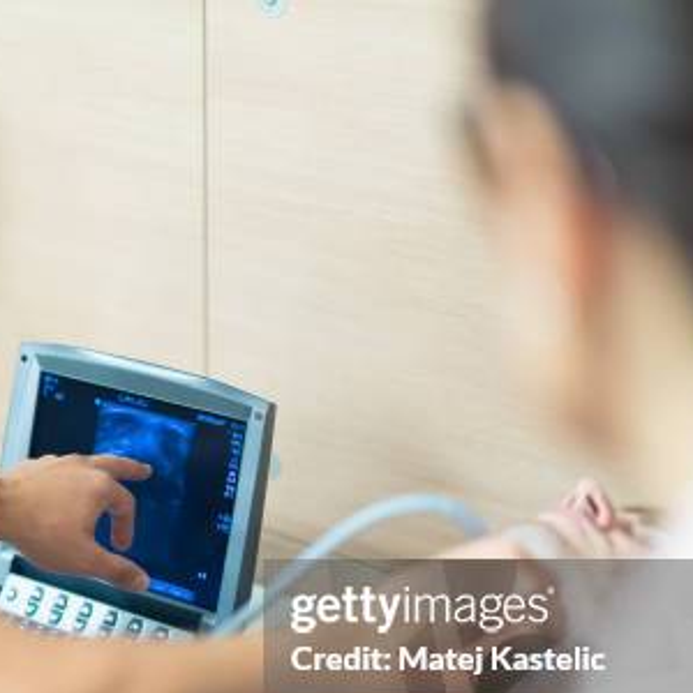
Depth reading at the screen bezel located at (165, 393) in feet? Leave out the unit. 8.0
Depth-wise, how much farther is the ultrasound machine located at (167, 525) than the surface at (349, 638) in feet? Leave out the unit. 2.0
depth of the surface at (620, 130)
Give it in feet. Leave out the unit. 4.9
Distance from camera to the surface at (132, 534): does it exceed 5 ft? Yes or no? Yes
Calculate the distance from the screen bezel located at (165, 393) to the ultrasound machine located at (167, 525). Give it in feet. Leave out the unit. 0.4
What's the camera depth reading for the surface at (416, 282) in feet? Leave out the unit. 8.1
